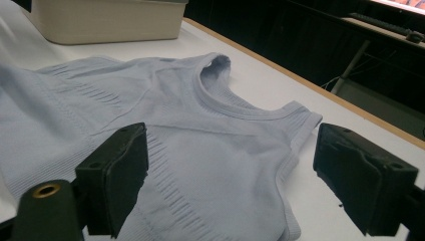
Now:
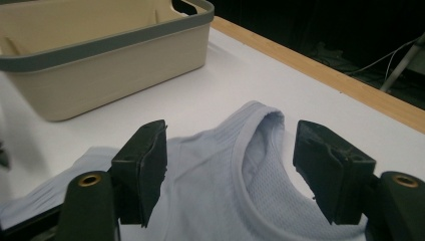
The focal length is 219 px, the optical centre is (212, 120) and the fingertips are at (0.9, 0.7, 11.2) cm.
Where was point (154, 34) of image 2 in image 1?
out of view
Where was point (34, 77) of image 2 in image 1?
out of view
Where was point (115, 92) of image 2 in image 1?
[110, 35]
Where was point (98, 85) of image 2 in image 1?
[100, 24]
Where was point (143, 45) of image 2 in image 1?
[137, 3]
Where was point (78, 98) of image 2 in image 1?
[83, 29]
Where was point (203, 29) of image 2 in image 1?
[180, 7]
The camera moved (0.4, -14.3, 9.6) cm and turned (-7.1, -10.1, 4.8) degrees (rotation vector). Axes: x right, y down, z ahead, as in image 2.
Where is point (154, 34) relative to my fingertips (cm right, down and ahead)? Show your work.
Same point in image 1: out of view, so can't triangulate
Depth ≈ 25.9 cm
Right of the camera = (x - centre x) × depth / focal length = (154 - 212) × 25.9 / 219 = -6.9 cm
Down from the camera = (y - centre y) × depth / focal length = (34 - 120) × 25.9 / 219 = -10.2 cm
Offset = (right, down, depth) - fingertips = (-6.9, -10.2, 25.9) - (0.9, 0.7, 11.2) = (-7.8, -10.9, 14.7) cm
Would the fingertips close on that exact spot? no
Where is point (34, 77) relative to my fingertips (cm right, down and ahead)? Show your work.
Same point in image 1: out of view, so can't triangulate
Depth ≈ 20.8 cm
Right of the camera ≈ -17.1 cm
Down from the camera ≈ -4.1 cm
Offset = (right, down, depth) - fingertips = (-17.1, -4.1, 20.8) - (0.9, 0.7, 11.2) = (-18.0, -4.8, 9.6) cm
Would the fingertips close on that exact spot? no
